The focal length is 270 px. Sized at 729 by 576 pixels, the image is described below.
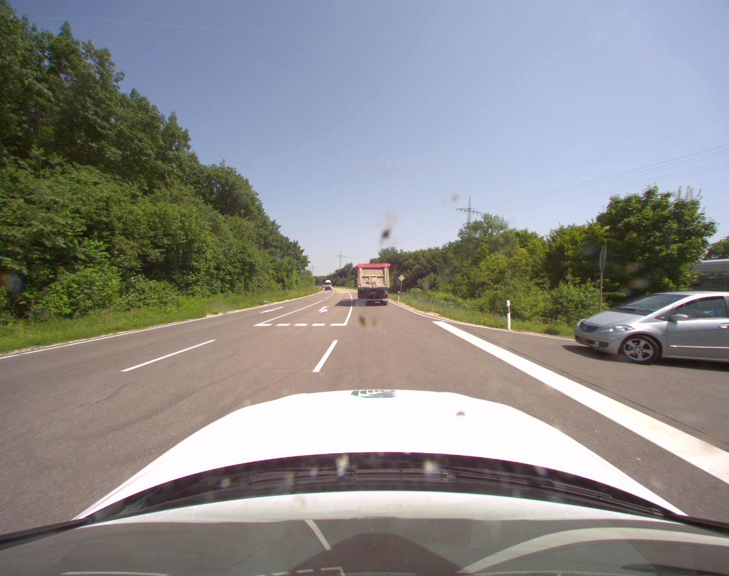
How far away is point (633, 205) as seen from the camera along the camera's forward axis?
16.3m

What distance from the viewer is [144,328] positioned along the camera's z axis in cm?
1132

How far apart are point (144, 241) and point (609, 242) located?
30.7 meters

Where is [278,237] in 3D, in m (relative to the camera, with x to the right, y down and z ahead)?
(-26.30, -13.94, 78.26)

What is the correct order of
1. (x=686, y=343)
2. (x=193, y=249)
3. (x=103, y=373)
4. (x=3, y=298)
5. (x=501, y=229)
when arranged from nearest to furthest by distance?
(x=103, y=373)
(x=686, y=343)
(x=3, y=298)
(x=193, y=249)
(x=501, y=229)

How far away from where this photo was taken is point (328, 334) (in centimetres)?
901

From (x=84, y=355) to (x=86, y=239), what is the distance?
35.0ft

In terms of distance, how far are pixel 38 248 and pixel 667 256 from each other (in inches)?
1175

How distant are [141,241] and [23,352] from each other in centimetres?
1243

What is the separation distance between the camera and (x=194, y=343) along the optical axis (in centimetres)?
779

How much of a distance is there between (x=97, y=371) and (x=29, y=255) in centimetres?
1096

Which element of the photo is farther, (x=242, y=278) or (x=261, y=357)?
(x=242, y=278)

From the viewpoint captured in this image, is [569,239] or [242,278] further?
[242,278]

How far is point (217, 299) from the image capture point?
71.9 feet

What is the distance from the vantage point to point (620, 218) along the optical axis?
55.2 ft

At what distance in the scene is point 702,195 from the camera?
1526 cm

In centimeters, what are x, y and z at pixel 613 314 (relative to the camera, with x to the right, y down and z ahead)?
(572, 66, 640)

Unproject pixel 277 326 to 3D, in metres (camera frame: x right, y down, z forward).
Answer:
(-3.72, 1.60, 10.96)

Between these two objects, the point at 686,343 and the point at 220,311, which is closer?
the point at 686,343

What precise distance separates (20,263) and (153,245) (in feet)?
25.3

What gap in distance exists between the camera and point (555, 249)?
21.2m

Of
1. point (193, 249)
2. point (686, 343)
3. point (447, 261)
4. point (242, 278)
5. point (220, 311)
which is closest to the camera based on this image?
point (686, 343)

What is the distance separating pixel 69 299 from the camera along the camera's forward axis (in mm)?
12551
